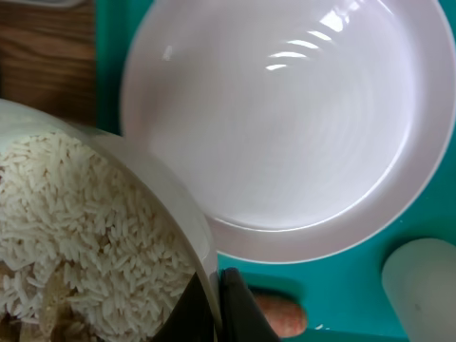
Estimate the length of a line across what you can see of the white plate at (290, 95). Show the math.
Actual span ≈ 18.3 cm
Edges: (124, 131), (451, 131)
Apparent span = 451 − 124 = 327 px
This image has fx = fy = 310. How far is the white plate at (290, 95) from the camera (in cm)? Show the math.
Depth = focal length × actual span / apparent span = 310 × 18.3 / 327 = 17.3 cm
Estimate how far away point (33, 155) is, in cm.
11.5
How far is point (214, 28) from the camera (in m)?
0.17
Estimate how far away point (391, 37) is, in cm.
16.2
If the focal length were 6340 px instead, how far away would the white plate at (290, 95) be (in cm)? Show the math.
Depth = focal length × actual span / apparent span = 6340 × 18.3 / 327 = 354.8 cm
